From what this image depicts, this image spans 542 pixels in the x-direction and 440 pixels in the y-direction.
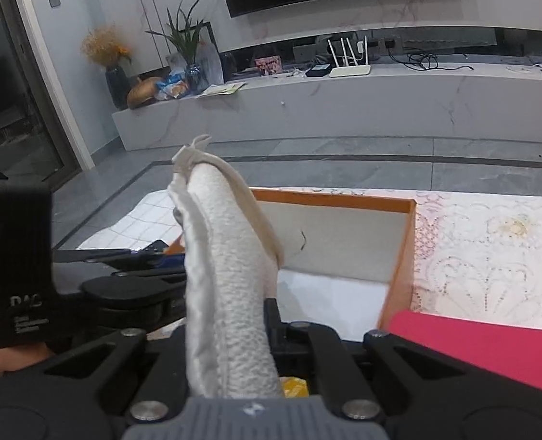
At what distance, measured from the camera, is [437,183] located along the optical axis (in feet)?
3.992

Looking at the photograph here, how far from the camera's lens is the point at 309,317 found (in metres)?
0.378

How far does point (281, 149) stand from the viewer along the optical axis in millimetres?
1749

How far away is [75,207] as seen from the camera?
1826 mm

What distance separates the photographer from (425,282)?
373 millimetres

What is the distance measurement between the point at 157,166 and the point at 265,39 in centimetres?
93.7

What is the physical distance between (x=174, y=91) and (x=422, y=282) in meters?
1.945

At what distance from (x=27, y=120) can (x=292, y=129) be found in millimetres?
1797

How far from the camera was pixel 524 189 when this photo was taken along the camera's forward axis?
41.68 inches

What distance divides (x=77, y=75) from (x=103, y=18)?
1.483ft

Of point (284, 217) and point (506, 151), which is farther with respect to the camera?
point (506, 151)

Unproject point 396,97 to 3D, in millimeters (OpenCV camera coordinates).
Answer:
(562, -542, 1472)

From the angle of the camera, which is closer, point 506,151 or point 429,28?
point 506,151

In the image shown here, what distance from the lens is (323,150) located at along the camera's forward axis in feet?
5.373

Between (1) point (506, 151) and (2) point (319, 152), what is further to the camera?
(2) point (319, 152)

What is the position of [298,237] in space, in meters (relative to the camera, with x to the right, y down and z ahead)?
(0.031, 0.020, 0.405)

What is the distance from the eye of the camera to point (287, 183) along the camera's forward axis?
1472 millimetres
